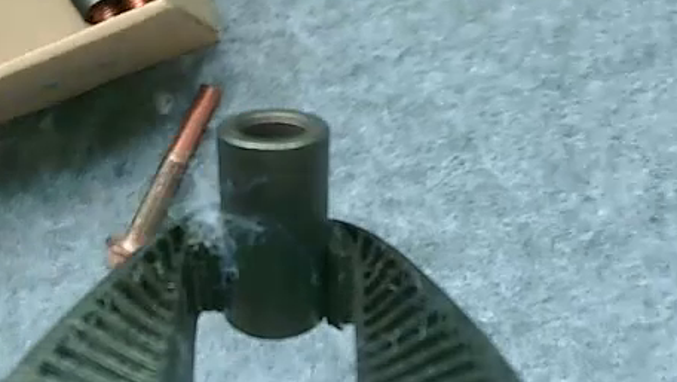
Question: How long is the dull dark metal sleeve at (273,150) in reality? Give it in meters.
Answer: 0.037 m

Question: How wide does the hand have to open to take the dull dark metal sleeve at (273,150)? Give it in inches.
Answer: 0.6 in

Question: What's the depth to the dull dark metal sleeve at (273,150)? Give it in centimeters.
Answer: 9.8 cm

